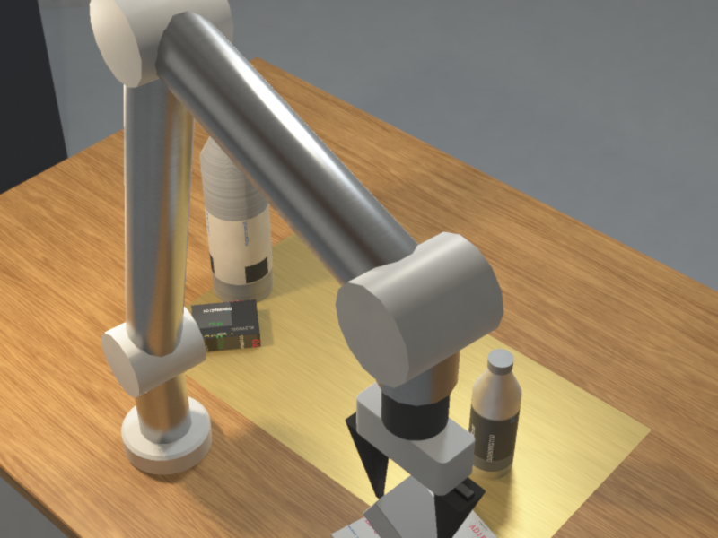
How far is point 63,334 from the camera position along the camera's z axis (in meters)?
1.683

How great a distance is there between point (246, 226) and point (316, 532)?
1.424 feet

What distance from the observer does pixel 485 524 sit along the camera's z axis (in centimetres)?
140.9

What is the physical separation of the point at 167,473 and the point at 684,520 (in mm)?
629

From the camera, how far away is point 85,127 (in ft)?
11.211

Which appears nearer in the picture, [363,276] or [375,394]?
[363,276]

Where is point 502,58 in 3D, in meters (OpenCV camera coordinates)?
(0.438, -0.644, 3.701)

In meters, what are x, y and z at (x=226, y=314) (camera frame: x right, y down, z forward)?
(-0.184, 0.063, 1.677)

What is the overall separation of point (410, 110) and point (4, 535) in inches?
67.32

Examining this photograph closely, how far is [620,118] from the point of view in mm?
3457

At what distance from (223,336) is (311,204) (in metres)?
0.761

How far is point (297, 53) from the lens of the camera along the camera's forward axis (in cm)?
372.2

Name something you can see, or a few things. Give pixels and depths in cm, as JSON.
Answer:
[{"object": "box", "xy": [228, 325], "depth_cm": 166.0}]

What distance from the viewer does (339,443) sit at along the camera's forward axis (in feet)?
5.038

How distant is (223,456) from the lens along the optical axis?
4.983 ft

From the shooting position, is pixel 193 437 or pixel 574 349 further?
pixel 574 349

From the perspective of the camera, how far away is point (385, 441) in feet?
3.220
